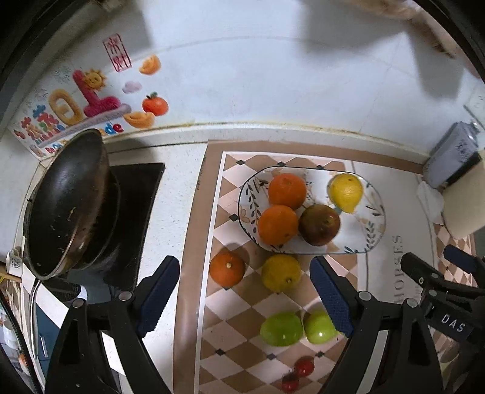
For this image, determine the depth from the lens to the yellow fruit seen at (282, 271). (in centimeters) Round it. 24 centimeters.
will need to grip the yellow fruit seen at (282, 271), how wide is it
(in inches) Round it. 2 inches.
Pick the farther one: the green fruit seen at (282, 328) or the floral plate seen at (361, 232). The floral plate.
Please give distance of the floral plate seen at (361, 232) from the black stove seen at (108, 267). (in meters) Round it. 0.50 meters.
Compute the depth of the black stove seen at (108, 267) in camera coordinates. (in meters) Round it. 0.30 meters.
